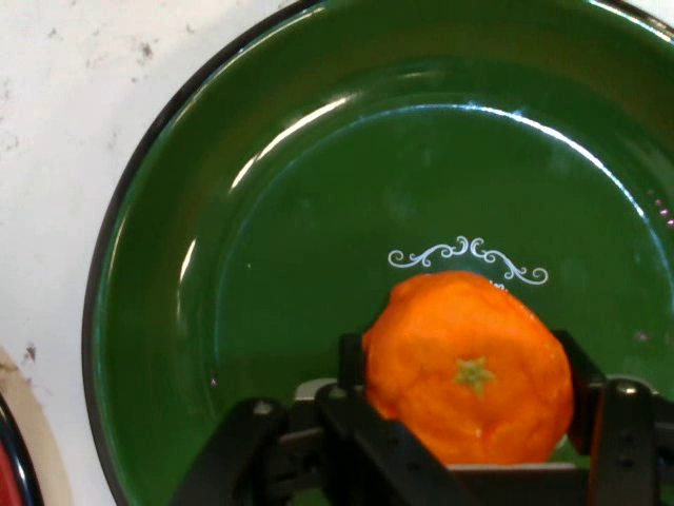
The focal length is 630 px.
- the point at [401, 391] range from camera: 15.7 centimeters
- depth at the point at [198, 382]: 21.3 centimeters
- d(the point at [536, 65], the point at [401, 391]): 12.9 centimeters
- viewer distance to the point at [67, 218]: 22.9 centimeters
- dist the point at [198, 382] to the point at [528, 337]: 11.0 centimeters
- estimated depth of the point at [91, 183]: 23.0 centimeters
